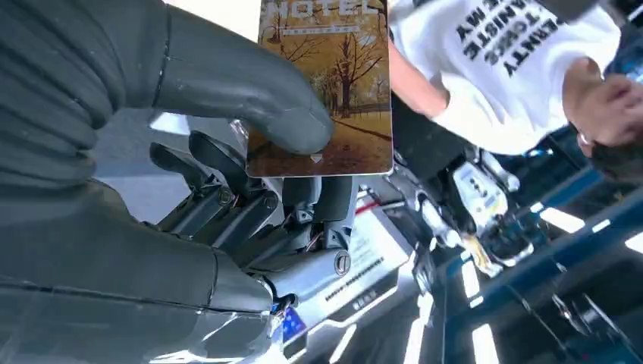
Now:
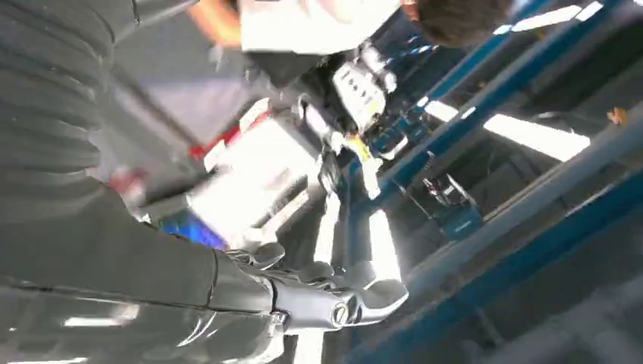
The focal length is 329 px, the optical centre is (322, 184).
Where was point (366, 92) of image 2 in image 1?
[487, 193]
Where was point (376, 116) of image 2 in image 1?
[497, 218]
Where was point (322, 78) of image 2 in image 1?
[442, 176]
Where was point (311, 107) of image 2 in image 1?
[428, 202]
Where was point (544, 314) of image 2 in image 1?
out of view
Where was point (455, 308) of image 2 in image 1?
out of view
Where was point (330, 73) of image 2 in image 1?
[451, 171]
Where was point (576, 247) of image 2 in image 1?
out of view
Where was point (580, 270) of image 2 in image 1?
out of view
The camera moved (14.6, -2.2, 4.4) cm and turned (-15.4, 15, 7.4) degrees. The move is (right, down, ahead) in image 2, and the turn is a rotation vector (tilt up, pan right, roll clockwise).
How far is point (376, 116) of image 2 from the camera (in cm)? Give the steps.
Match in image 1: (497, 218)
Lens distortion: small
With the camera's turn undone = (497, 218) rotated by (15.4, -15, -7.4) degrees = (397, 114)
Shift in x = 397 - 376 = 21 px
Pixels from centre = 397 - 322 = 75 px
Depth = (focal length * move right - pixels from centre * move ahead) / shift = (329 * 14.6 - 75 * 4.4) / 21 = (4803.4 - 330) / 21 = 4473.4 / 21 = 213.0 cm
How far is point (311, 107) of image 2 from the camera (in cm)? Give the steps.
Match in image 1: (428, 202)
Lens distortion: small
With the camera's turn undone = (428, 202) rotated by (15.4, -15, -7.4) degrees = (335, 105)
Shift in x = 335 - 311 = 24 px
Pixels from centre = 335 - 322 = 13 px
Depth = (focal length * move right - pixels from centre * move ahead) / shift = (329 * 14.6 - 13 * 4.4) / 24 = (4803.4 - 57.2) / 24 = 4746.2 / 24 = 197.8 cm
